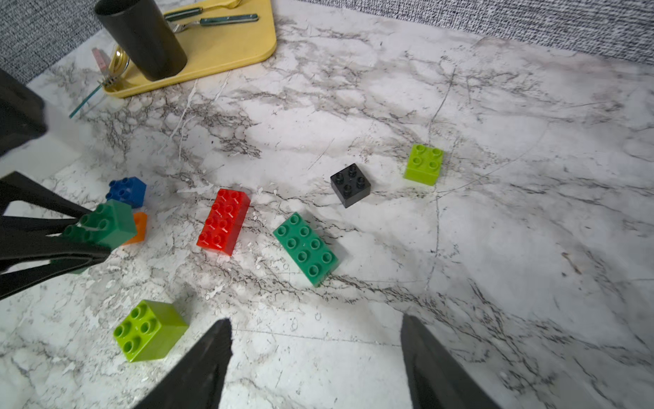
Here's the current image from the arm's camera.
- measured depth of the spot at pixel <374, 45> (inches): 15.0
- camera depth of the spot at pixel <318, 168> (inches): 11.4
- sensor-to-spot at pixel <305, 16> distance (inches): 17.3
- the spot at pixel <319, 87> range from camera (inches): 13.8
